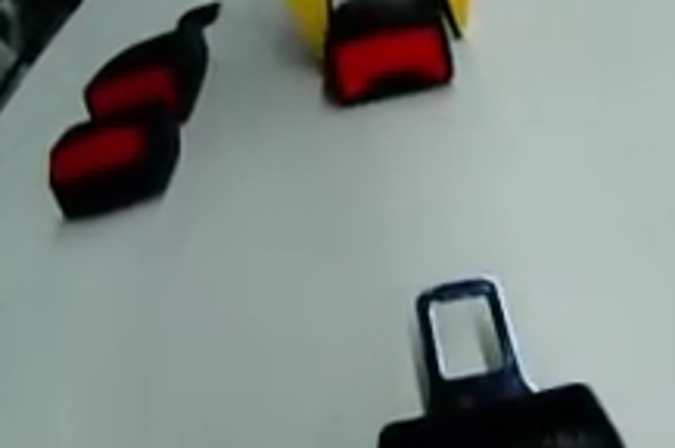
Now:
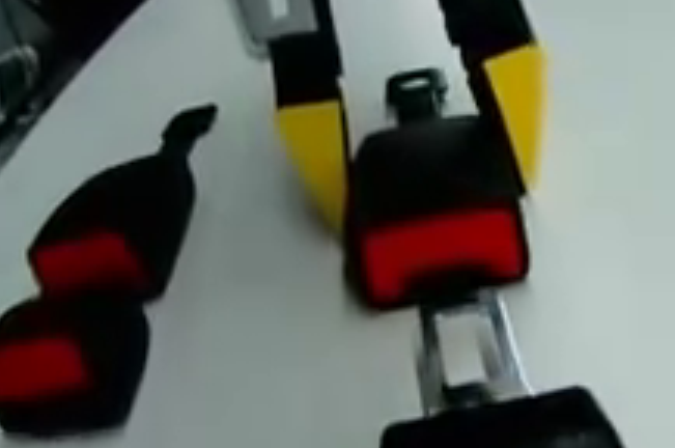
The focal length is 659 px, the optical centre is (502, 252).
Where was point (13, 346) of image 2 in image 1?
[80, 141]
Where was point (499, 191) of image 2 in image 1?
[437, 16]
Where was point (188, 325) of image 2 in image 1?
[210, 132]
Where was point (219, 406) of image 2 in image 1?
[236, 172]
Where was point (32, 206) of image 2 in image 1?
[66, 87]
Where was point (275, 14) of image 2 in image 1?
out of view
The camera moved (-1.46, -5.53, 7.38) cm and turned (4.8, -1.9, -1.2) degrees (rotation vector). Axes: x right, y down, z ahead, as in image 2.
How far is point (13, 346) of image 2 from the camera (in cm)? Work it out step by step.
In image 1: (80, 141)
Lens distortion: too large to triangulate
Estimated depth: about 15.0 cm
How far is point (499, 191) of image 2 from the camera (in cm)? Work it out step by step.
In image 1: (437, 16)
Lens distortion: too large to triangulate
Estimated depth: about 18.1 cm
